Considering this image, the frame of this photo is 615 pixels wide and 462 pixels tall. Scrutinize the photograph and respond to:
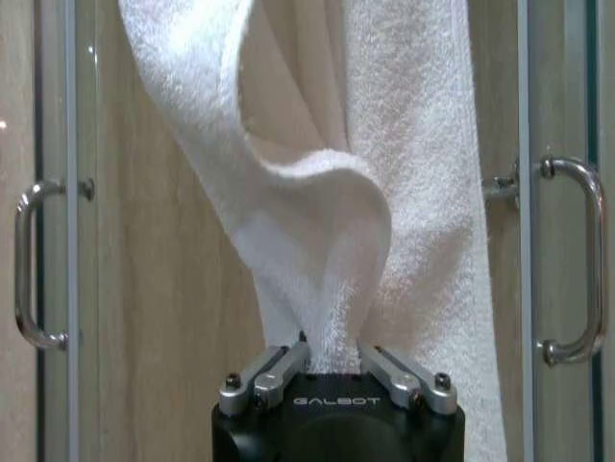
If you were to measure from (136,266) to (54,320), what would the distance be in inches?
4.64

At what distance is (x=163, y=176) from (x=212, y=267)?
0.127 m

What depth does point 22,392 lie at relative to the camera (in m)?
0.662

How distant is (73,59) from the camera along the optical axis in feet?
1.319

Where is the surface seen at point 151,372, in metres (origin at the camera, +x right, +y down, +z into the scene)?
(-0.253, 0.159, 0.495)

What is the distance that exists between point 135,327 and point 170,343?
5.7cm

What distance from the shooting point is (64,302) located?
398 millimetres

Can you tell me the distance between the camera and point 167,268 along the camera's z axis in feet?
1.608

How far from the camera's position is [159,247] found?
489 millimetres

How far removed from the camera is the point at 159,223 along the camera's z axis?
486 millimetres

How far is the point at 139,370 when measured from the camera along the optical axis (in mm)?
495

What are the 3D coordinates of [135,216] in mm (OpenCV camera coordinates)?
(-272, -27, 484)

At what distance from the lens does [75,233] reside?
15.59 inches

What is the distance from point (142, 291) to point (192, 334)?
0.093 metres

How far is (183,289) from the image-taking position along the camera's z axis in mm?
492

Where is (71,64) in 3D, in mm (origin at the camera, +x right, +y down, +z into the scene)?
(-308, -169, 401)
